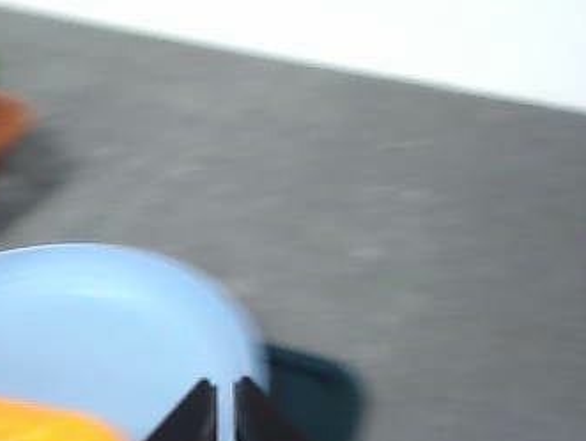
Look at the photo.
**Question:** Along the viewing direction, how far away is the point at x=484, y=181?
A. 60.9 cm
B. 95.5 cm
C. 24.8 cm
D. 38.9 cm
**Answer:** A

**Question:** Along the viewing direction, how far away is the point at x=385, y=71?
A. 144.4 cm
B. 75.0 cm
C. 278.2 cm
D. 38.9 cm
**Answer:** B

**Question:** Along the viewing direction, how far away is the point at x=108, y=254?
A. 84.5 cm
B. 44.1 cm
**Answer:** B

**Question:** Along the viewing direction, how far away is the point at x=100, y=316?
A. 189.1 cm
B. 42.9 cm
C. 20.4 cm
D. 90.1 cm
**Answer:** B

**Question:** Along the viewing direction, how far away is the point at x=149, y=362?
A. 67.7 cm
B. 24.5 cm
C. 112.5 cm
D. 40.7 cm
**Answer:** D

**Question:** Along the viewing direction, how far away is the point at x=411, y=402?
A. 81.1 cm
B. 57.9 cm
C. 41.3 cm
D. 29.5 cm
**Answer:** C

